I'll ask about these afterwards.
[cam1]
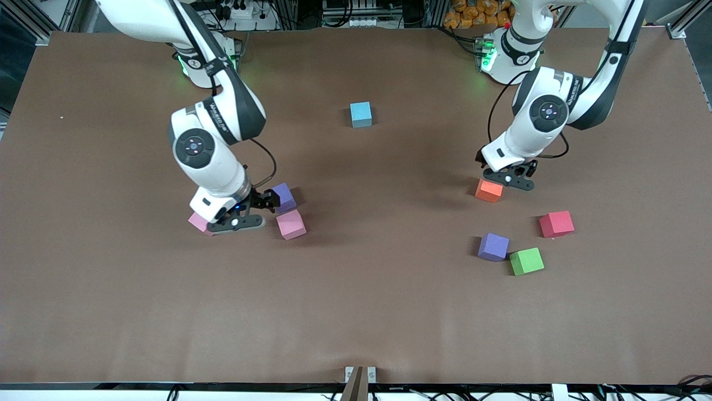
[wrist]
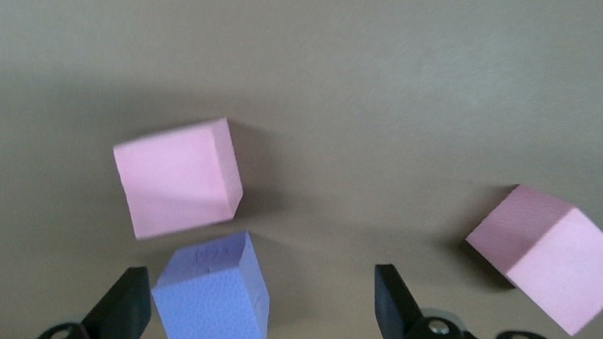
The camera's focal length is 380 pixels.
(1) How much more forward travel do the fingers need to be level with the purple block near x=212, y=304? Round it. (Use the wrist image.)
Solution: Approx. 7cm.
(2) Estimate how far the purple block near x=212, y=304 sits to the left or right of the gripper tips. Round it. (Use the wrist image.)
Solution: 4cm to the left.
